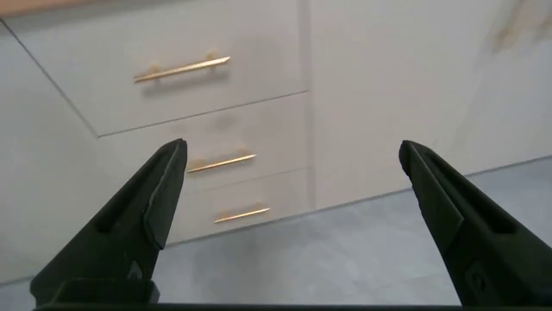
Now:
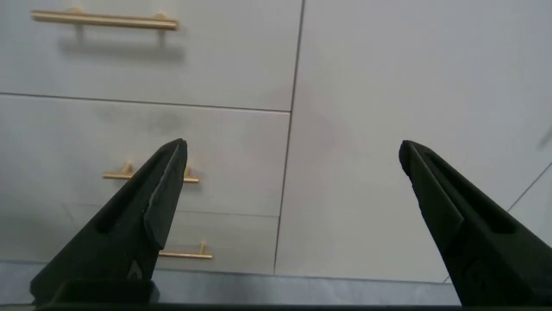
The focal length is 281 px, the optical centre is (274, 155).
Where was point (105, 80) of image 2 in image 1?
[178, 107]
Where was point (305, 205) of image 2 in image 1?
[324, 150]
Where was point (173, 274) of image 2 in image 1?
[234, 237]
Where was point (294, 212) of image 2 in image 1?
[317, 158]
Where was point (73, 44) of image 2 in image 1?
[153, 89]
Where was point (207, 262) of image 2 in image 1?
[261, 216]
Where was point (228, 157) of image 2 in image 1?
[266, 133]
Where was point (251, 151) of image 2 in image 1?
[281, 124]
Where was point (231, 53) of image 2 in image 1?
[258, 65]
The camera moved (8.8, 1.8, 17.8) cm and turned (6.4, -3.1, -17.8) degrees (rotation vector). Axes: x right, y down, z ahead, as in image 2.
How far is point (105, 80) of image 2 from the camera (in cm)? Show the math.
Same point in image 1: (178, 107)
Lens distortion: small
Without the rotation = (178, 107) rotated by (-6.4, 3.1, 17.8) degrees = (210, 115)
Disparity in x = 210 - 105 = 105 px
Pixels from centre = 210 - 274 = -64 px
Depth = (focal length · move right - pixels from centre · move ahead) / disparity = (281 · 8.8 - (-64) · 17.8) / 105 = (2472.8 - (-1139.2)) / 105 = 3612 / 105 = 34.4 cm
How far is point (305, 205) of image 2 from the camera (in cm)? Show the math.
Same point in image 1: (324, 150)
Lens distortion: small
Without the rotation = (324, 150) rotated by (-6.4, 3.1, 17.8) degrees = (334, 199)
Disparity in x = 334 - 305 = 29 px
Pixels from centre = 334 - 274 = 60 px
Depth = (focal length · move right - pixels from centre · move ahead) / disparity = (281 · 8.8 - 60 · 17.8) / 29 = (2472.8 - 1068) / 29 = 1404.8 / 29 = 48.4 cm
